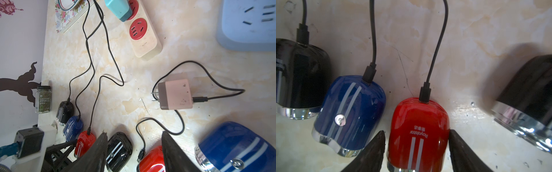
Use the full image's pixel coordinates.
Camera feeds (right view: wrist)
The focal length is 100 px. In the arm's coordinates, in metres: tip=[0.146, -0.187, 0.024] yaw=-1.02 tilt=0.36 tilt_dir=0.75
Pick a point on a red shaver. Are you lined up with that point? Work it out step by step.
Red shaver: at (418, 134)
Going straight down, the gripper lands at: (415, 137)
Gap right in the picture ≈ 0.003 m
Gap up in the picture ≈ 0.012 m
Picture right, in the arm's axes = (cos(yaw), sin(yaw)) = (cos(-1.02), sin(-1.02)) = (0.523, -0.852)
Picture up, in the arm's axes = (-sin(yaw), cos(yaw)) = (0.852, 0.523)
Move = gap right × picture right + gap up × picture up = 0.003 × (0.523, -0.852) + 0.012 × (0.852, 0.523) = (0.012, 0.004) m
New position = tip + move = (0.146, -0.187) + (0.012, 0.004) = (0.158, -0.183) m
Distance to move = √(0.012² + 0.004²) = 0.013 m
Lined up (within 0.02 m)? 0.013 < 0.02, so yes
